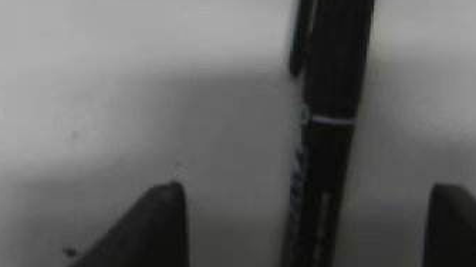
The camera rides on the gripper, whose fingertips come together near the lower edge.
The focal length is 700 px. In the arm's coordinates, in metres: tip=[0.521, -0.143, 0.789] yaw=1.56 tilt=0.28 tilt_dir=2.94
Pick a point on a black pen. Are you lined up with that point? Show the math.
Black pen: pixel (333, 118)
Going straight down, the gripper lands at: (301, 226)
Error right in the image ≈ 0.006 m
Error up in the image ≈ 0.020 m
Image right, in the arm's axes = (cos(yaw), sin(yaw)) = (cos(1.56), sin(1.56)) = (0.011, 1.000)
Image up, in the arm's axes = (-sin(yaw), cos(yaw)) = (-1.000, 0.011)
Move = error right × image right + error up × image up = 0.006 × (0.011, 1.000) + 0.020 × (-1.000, 0.011) = (-0.020, 0.006) m
Target = tip + move = (0.521, -0.143) + (-0.020, 0.006) = (0.501, -0.137) m
Length of the move = √((-0.020)² + 0.006²) = 0.021 m
Lined up (within 0.02 m)? 0.021 ≥ 0.02, so no
